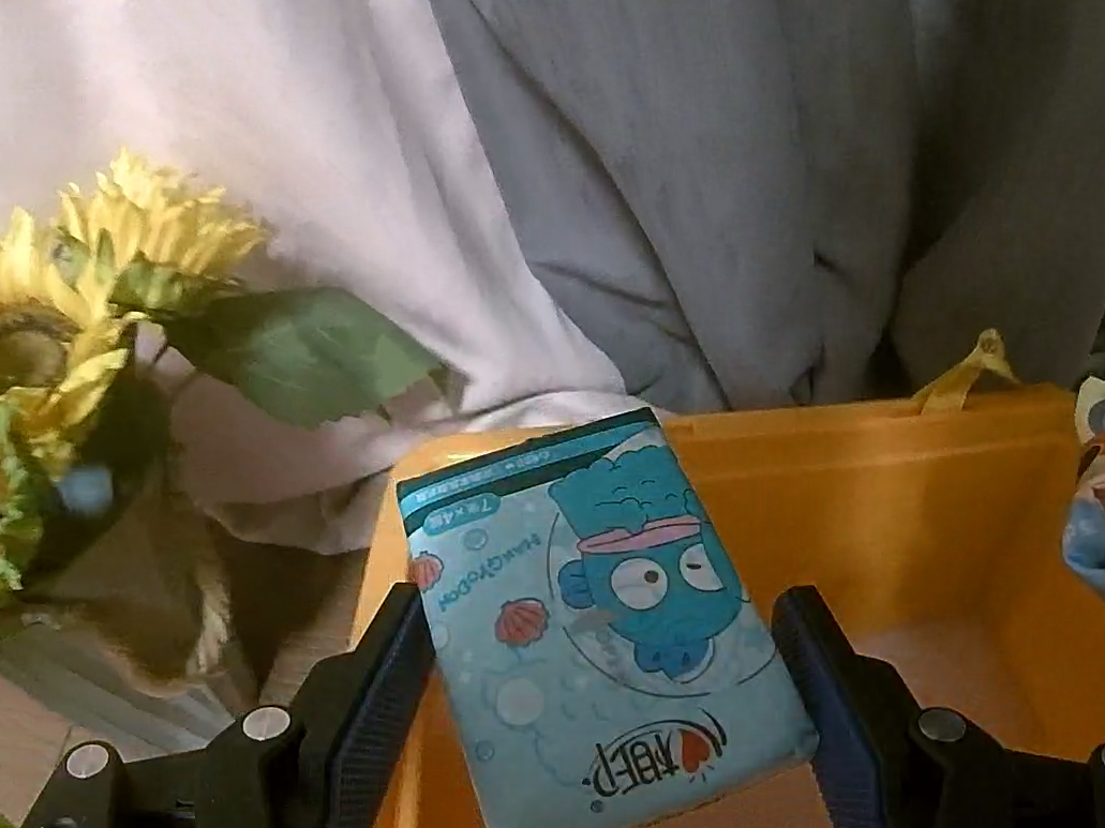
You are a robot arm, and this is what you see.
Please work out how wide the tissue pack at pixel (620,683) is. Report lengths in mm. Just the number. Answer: 46
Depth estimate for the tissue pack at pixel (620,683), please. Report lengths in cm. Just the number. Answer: 8.7
